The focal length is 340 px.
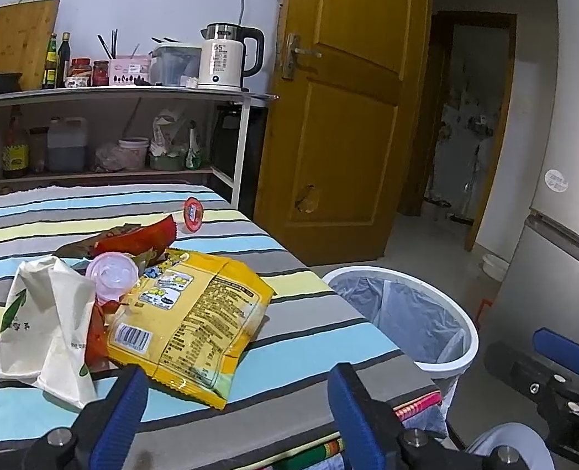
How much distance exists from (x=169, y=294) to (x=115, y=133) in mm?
1303

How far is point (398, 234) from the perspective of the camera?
2.366 m

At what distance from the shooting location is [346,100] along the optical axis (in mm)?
1329

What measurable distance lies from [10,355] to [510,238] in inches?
106.10

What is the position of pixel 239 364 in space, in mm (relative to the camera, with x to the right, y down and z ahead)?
(-35, 93, 230)

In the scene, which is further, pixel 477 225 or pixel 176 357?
pixel 477 225

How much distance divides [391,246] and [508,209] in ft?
3.387

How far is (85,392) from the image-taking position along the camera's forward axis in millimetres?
149

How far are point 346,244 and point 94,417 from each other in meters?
1.615

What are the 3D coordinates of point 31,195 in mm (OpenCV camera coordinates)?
(-434, -84, 458)

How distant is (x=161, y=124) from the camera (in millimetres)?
1131

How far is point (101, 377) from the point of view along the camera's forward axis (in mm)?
186

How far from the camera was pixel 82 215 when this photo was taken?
0.430m

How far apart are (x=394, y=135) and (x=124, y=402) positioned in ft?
5.442

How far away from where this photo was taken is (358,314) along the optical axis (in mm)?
331

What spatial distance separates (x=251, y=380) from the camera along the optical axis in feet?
0.716

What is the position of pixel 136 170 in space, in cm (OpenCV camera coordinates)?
(-58.6, -26.5, 121.7)

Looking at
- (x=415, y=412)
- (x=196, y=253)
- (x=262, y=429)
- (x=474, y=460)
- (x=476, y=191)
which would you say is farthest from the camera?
(x=476, y=191)

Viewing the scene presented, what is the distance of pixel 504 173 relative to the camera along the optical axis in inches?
84.31

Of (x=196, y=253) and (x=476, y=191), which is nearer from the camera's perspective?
(x=196, y=253)

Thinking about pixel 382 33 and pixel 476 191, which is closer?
pixel 382 33

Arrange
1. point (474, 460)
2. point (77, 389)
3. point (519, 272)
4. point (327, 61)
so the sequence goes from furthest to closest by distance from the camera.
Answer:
point (327, 61) > point (519, 272) > point (77, 389) > point (474, 460)

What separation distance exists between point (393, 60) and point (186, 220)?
1383 millimetres
